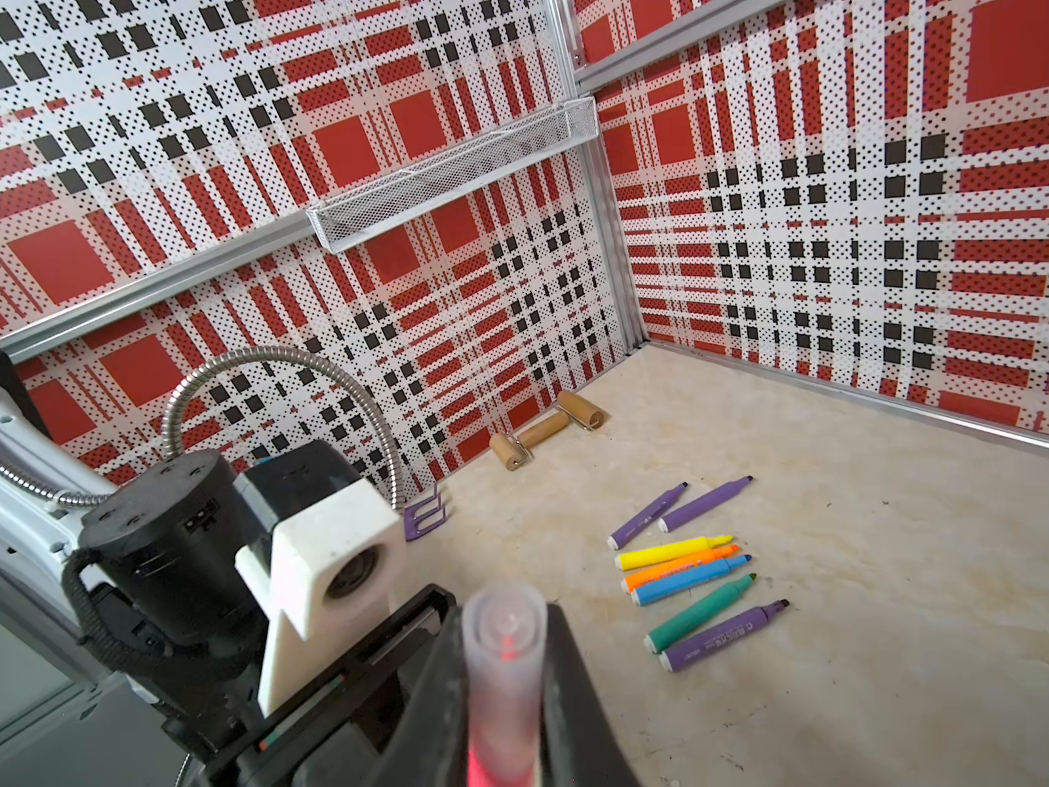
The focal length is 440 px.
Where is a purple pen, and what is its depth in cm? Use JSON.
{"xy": [634, 526], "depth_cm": 51.1}
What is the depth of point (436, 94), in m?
0.651
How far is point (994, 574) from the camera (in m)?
0.359
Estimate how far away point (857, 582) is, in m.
0.390
